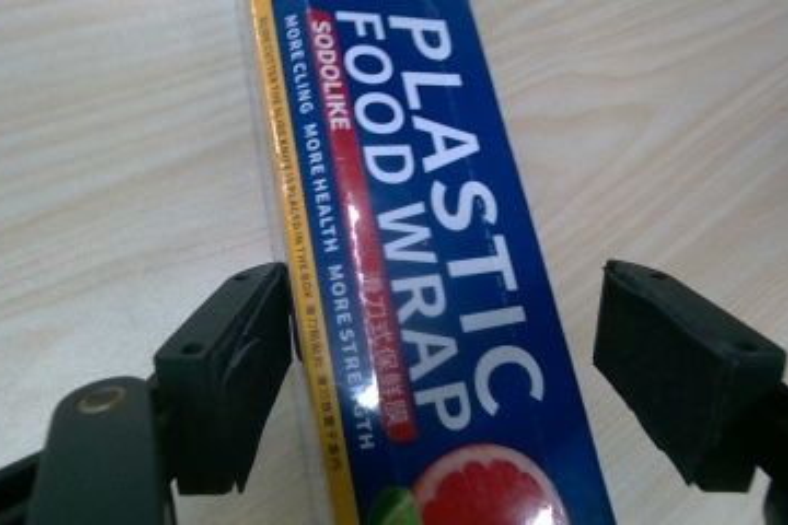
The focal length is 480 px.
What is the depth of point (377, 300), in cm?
8.2
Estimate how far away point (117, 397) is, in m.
0.06
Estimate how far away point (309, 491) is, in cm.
12.3
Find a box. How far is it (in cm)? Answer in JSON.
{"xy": [454, 434], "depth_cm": 7.9}
